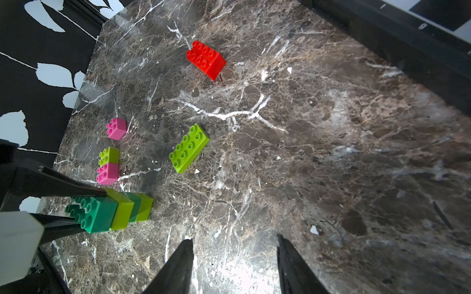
* **the flat lime eight-stud plate at [188, 147] longest visible dimension:** 6.4 cm
* **the single small pink brick at [116, 128] grasp width:** 4.0 cm
* **distance from camera to the flat lime eight-stud plate at [188, 147]:** 22.8 cm
* **measured distance the orange-red eight-stud brick at [205, 58] to the single small pink brick at [116, 128]:** 23.4 cm
* **the single small pink brick at [116, 128] camera distance:** 33.5 cm
